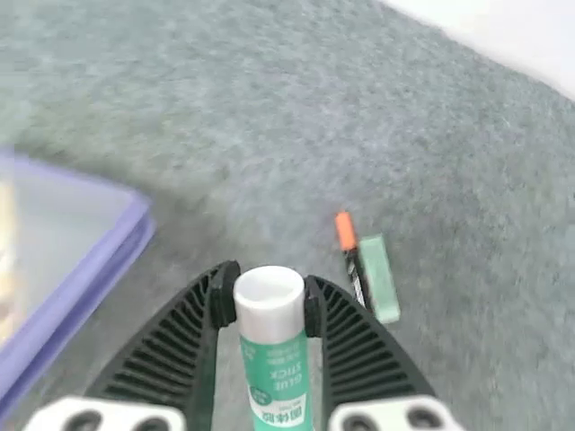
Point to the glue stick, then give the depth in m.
(271, 360), 0.121 metres
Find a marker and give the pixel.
(349, 256)
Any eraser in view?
Yes.
